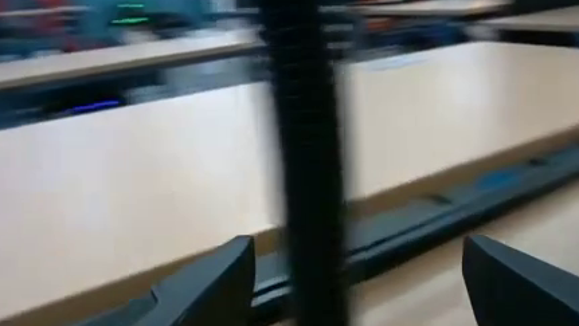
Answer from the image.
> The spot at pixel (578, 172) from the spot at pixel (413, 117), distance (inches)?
12.9
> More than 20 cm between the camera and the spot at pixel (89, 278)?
Yep.
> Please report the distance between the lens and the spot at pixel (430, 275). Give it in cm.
30.1
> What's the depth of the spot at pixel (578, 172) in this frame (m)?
0.394
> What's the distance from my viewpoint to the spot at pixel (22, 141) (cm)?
82.0
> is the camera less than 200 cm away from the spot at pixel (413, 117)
Yep.
